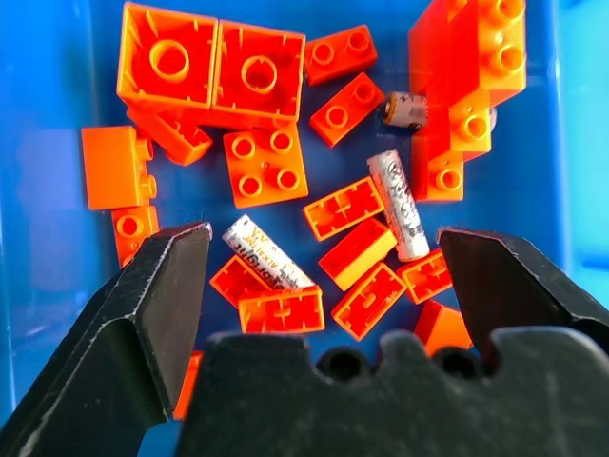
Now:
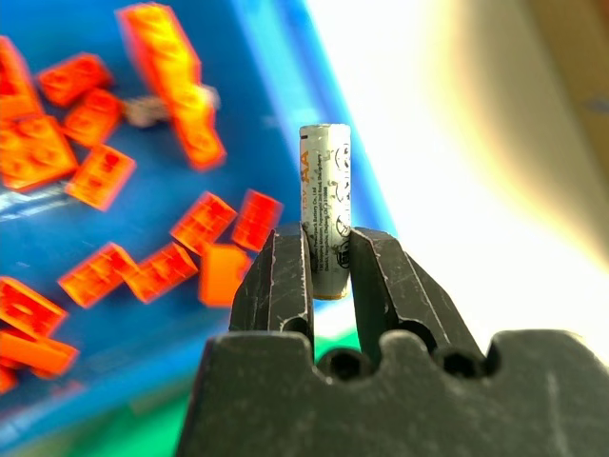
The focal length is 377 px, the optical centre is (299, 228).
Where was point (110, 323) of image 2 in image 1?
hidden
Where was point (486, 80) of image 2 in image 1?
out of view
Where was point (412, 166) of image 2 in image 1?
out of view
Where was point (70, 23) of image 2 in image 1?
out of view
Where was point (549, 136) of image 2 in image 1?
out of view
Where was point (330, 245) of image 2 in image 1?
moved
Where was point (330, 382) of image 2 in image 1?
on the gripper
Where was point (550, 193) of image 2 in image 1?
out of view
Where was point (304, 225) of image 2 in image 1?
moved
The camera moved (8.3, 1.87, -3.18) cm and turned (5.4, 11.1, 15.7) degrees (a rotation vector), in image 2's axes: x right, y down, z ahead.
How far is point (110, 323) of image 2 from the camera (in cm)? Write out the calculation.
Same point in image 1: hidden, so can't triangulate
Depth ≈ 19.2 cm
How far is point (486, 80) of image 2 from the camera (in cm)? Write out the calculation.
Same point in image 1: out of view, so can't triangulate
Depth ≈ 28.1 cm
